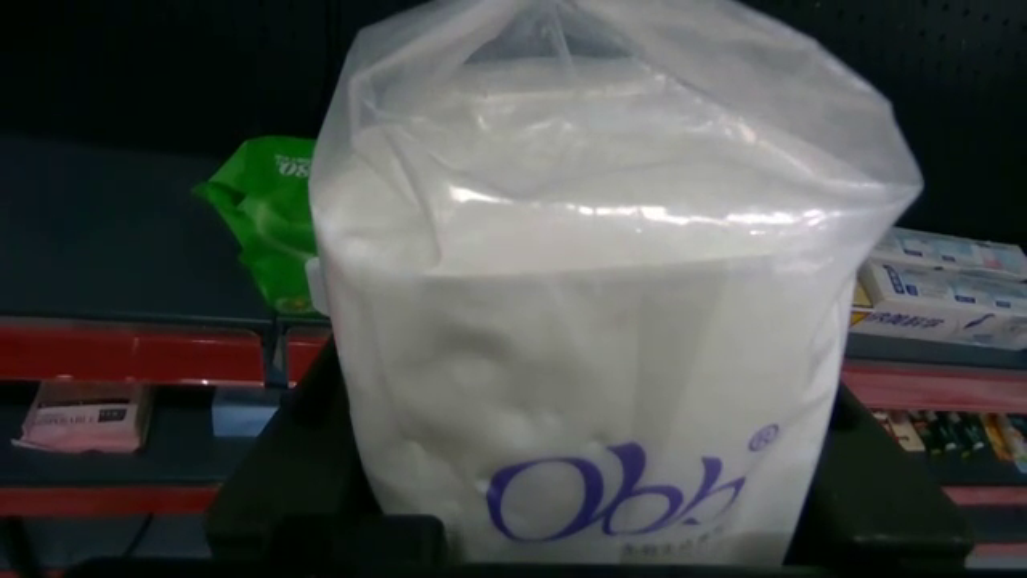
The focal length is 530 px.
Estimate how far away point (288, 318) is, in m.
0.332
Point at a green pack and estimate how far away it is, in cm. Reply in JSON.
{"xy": [254, 191], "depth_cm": 26.1}
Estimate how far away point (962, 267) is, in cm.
43.7
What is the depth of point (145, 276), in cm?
33.6
